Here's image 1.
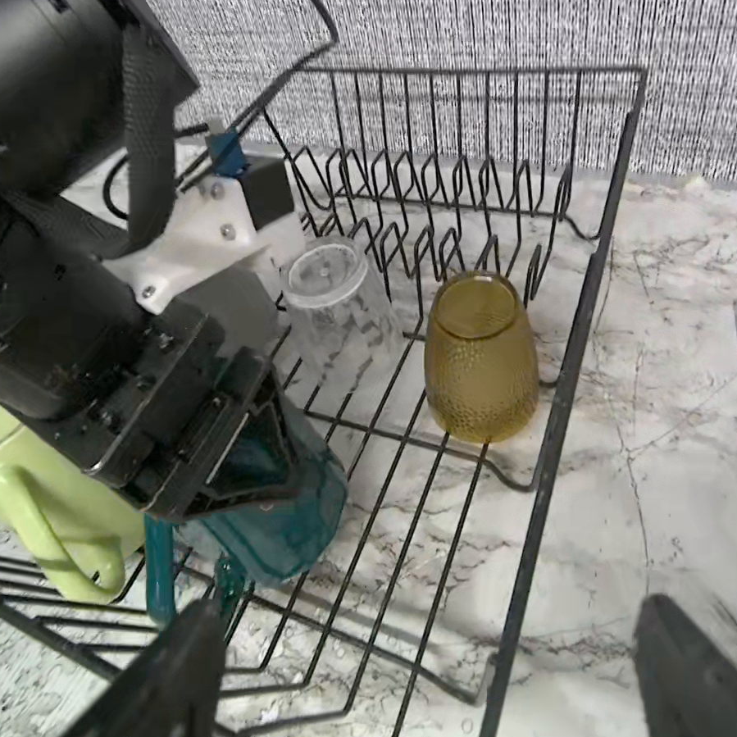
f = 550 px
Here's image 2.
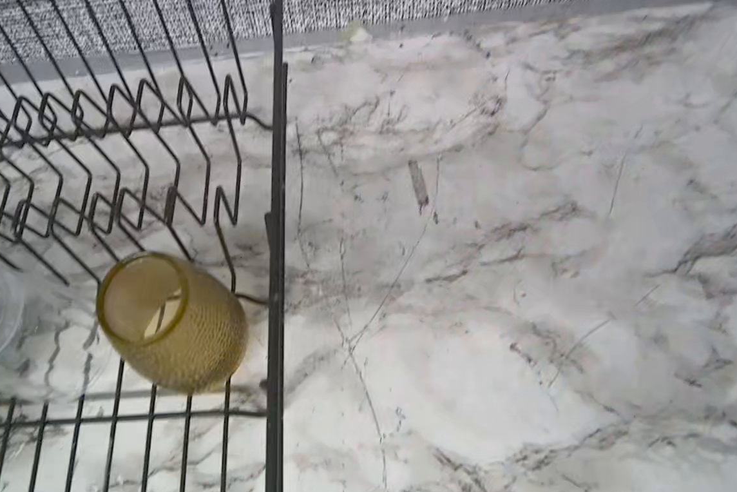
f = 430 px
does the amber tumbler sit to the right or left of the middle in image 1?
Right
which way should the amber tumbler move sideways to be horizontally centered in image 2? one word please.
Right
